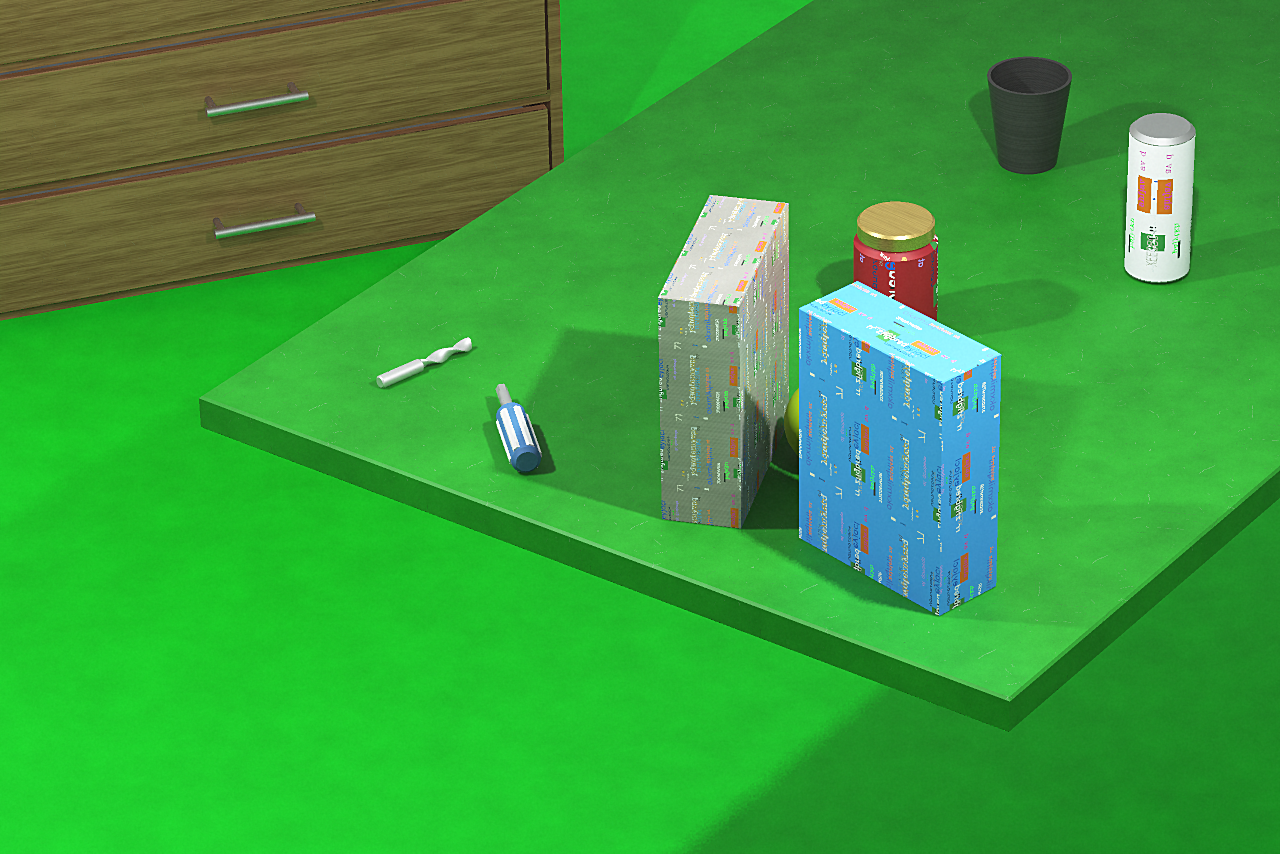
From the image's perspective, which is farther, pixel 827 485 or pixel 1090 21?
pixel 1090 21

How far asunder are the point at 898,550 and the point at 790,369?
0.34 metres

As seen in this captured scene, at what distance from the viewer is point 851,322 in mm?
3707

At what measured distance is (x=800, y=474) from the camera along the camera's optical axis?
3.80m

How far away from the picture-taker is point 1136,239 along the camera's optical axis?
4.14 metres

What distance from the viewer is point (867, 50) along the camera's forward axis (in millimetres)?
4528

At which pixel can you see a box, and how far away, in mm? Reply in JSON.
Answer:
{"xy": [899, 446], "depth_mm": 3695}

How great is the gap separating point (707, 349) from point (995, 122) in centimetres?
63.2

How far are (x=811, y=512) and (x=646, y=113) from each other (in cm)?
72.1

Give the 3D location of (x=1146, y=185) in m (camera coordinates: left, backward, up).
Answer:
(-0.408, -4.106, 0.195)

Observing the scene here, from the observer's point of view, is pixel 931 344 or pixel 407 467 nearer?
pixel 931 344

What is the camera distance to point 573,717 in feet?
16.12

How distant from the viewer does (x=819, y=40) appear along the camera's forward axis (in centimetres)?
454.7

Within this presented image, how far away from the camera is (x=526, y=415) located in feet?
12.99

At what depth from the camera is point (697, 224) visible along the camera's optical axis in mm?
3850

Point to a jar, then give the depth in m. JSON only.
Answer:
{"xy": [898, 254], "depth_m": 4.033}

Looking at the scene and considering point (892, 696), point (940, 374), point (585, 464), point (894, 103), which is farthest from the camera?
point (892, 696)

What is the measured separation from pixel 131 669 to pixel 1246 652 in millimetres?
1093

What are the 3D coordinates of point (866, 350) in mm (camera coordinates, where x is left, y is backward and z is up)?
(-164, -3684, 55)
